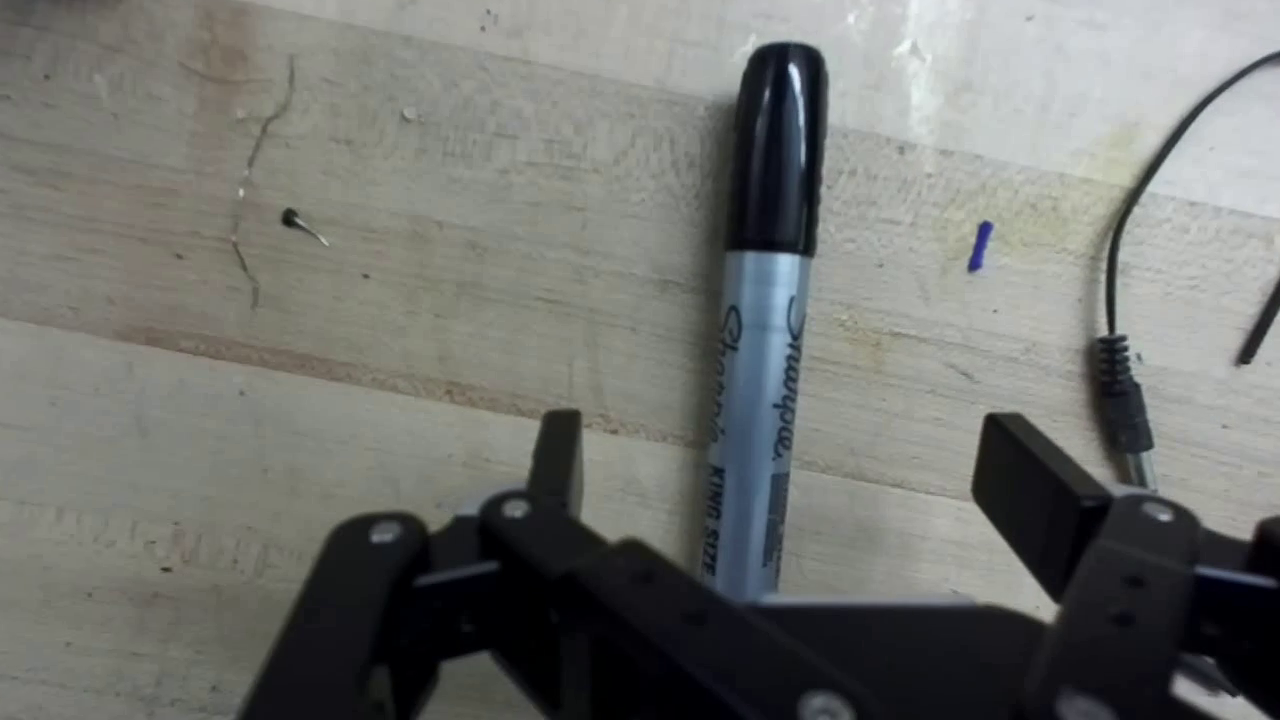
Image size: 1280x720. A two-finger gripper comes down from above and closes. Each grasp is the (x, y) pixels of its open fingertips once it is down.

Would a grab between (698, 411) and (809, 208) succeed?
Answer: No

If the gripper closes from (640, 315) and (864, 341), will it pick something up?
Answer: Yes

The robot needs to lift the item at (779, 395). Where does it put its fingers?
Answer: [[671, 315], [833, 330]]

